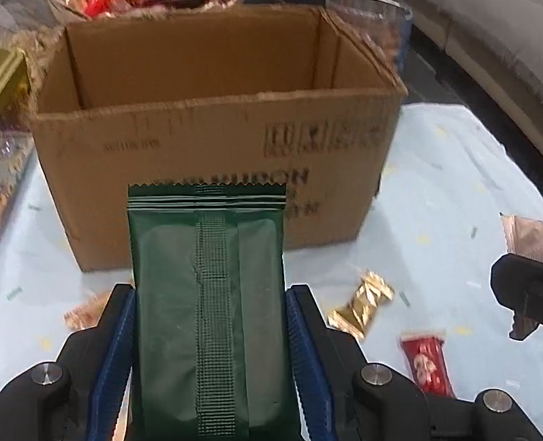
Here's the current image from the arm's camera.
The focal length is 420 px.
what is distance between the point at (283, 43) and the point at (44, 112)
Use cm. Tell me briefly.
Answer: The distance of the point at (283, 43) from the point at (44, 112) is about 22.0 centimeters.
From where this photo was taken, how far away is the point at (323, 339) (cm)? Tell me briefly.
Answer: The depth of the point at (323, 339) is 9.6 centimeters.
Estimate how far the point at (323, 339) lies from the point at (446, 286) in the physical scene. Use cm. Tell me briefly.
Answer: Measured in 3D, the distance from the point at (446, 286) to the point at (323, 339) is 27.6 centimeters.
Please tell me the depth of the point at (44, 112) as seen from the camera. Use cm. Tell me briefly.
Answer: The point at (44, 112) appears at a camera distance of 22.6 centimeters.
